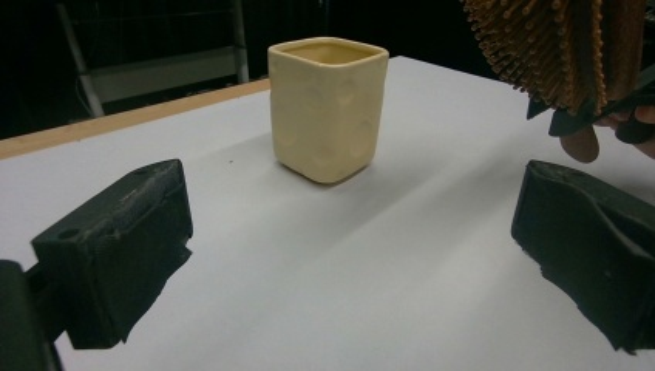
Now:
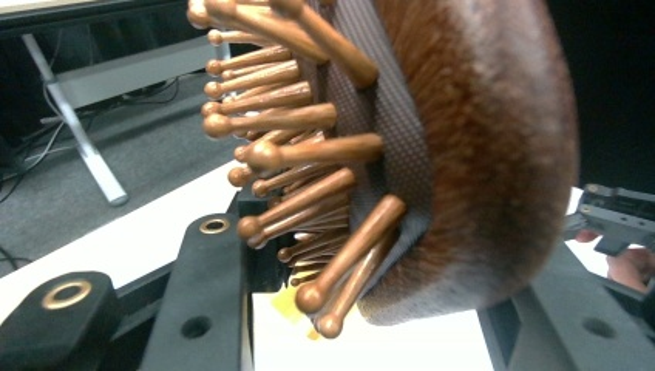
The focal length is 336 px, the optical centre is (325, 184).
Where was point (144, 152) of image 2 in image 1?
hidden
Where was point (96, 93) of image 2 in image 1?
[123, 90]
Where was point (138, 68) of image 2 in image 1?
[162, 71]
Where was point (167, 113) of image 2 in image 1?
hidden
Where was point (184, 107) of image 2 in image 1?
hidden
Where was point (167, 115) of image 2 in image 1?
hidden
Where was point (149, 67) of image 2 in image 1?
[172, 70]
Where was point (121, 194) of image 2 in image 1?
hidden
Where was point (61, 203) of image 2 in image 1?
hidden
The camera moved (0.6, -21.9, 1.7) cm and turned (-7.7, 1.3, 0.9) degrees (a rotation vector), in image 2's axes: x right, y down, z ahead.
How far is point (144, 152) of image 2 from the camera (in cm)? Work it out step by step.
In image 1: hidden, so can't triangulate
Depth by eye ≈ 153.4 cm
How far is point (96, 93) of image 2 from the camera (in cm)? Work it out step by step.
In image 1: (123, 90)
Lens distortion: small
Without the rotation = (123, 90) rotated by (7.7, -1.3, -0.9) degrees = (100, 41)
Shift in y = 41 - 93 = -52 px
Pixels from centre = 41 - 184 = -143 px
Depth = (focal length · move down - pixels from centre · move ahead) / shift = (336 · (-21.9) - (-143) · 1.7) / (-52) = (-7358.4 - (-243.1)) / (-52) = -7115.3 / (-52) = 136.8 cm
